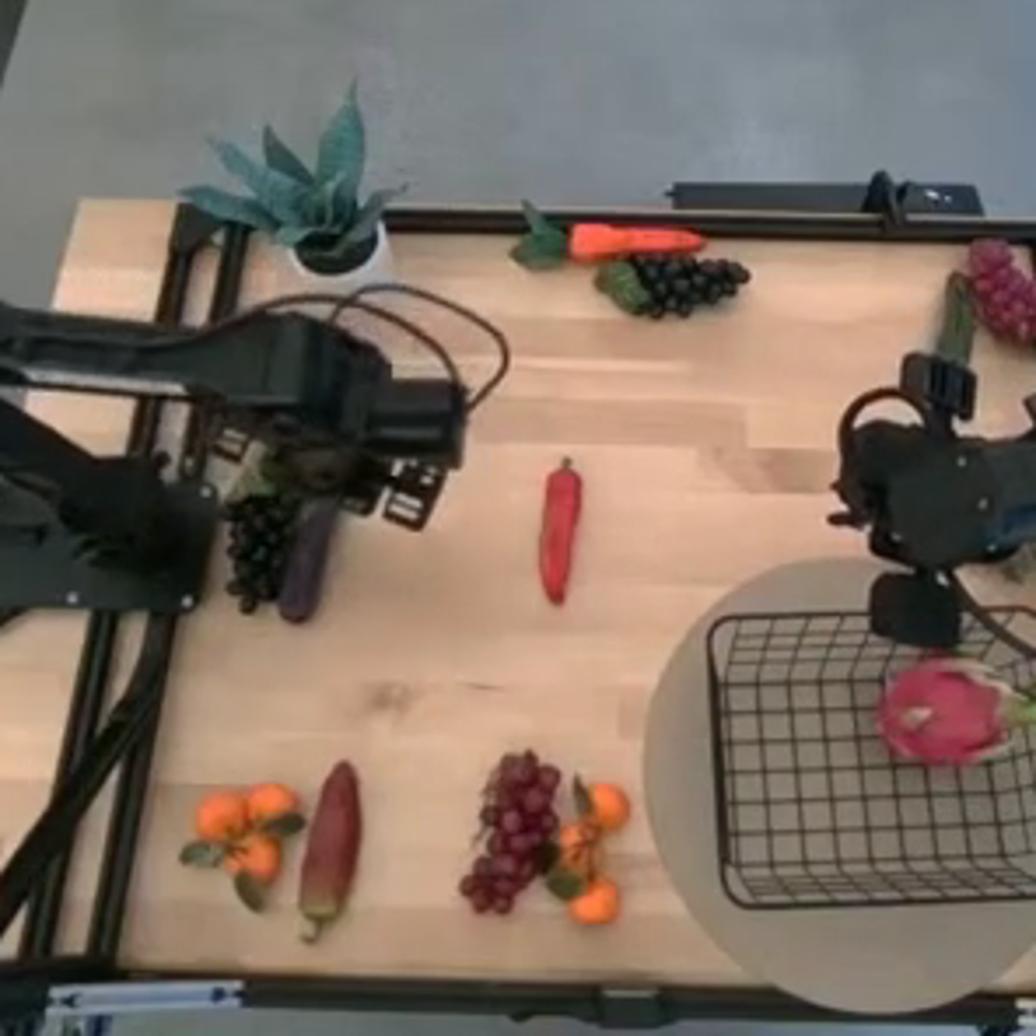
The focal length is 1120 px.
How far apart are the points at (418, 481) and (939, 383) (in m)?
0.392
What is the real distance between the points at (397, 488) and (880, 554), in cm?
36.7
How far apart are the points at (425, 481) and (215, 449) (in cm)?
16.2
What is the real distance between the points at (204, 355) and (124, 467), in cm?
28.4
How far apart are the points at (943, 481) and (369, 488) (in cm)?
46.3
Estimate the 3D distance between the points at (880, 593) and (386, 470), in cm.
38.9
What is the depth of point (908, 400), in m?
0.701
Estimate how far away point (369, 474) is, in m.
0.857
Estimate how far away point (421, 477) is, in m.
0.854
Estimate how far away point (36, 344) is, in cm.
66.0
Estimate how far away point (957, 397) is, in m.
0.709
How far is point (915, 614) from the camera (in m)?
0.661
